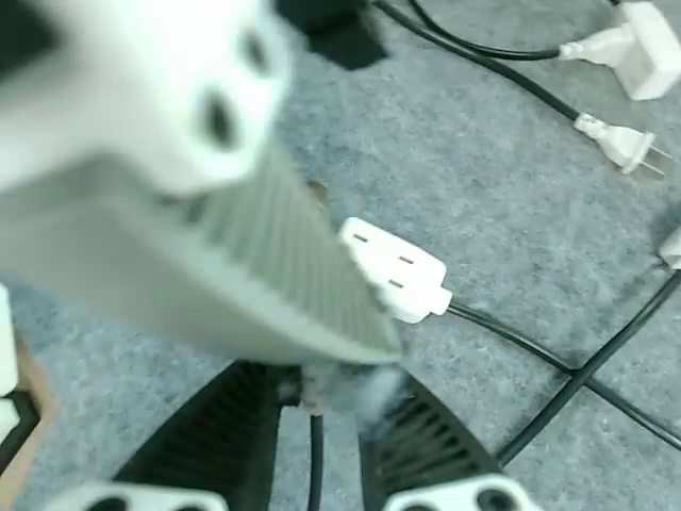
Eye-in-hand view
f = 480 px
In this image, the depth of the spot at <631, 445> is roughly 20.6 cm.
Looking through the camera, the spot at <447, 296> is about 20.7 cm away.
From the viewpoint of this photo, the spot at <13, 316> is 19.3 cm away.
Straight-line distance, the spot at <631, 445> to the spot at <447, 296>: 10.1 cm.
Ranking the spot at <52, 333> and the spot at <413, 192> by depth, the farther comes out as the spot at <413, 192>.
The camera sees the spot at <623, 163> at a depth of 25.6 cm.
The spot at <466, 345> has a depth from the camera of 21.3 cm.
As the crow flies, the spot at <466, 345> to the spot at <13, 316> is 18.9 cm.
